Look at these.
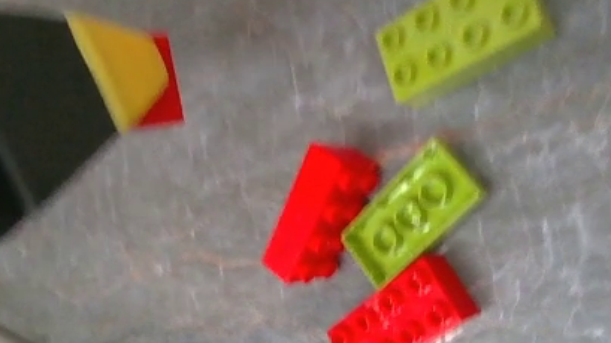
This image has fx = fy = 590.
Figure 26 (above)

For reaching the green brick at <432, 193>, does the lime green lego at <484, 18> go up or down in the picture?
Down
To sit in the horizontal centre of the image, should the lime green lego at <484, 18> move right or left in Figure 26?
Left
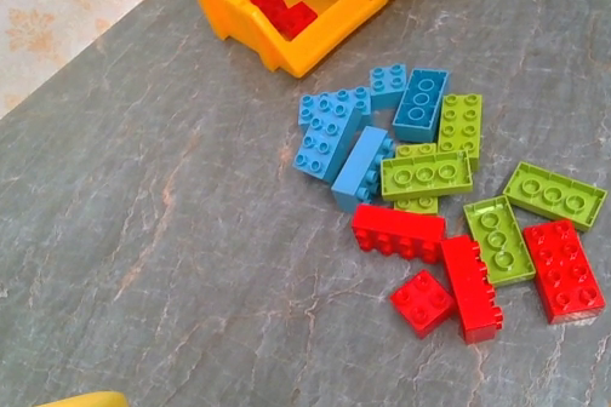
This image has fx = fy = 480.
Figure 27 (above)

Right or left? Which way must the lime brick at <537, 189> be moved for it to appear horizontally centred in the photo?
Left
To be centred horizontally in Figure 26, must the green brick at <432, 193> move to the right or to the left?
Left
